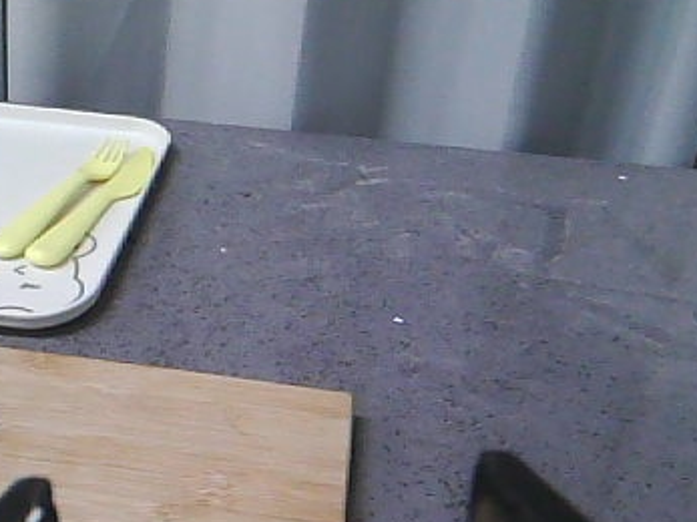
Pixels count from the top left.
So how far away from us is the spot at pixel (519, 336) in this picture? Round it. 0.54 m.
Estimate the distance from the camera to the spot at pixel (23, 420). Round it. 0.41 m.
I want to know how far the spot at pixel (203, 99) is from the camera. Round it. 0.79 m.
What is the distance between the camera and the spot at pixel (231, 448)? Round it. 0.41 m.
